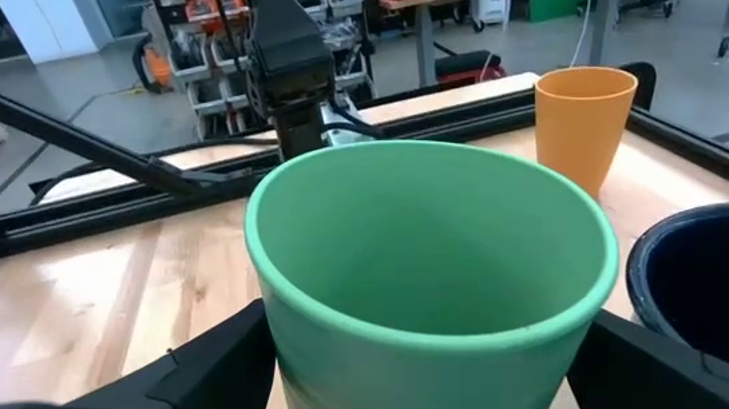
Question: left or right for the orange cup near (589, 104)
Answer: right

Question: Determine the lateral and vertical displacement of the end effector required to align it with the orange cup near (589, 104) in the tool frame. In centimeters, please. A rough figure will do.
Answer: 16 centimeters to the right, 4 centimeters up

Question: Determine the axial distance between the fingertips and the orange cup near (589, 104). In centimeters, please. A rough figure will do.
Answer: 26 centimeters

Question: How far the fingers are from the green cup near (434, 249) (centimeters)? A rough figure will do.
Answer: 3 centimeters

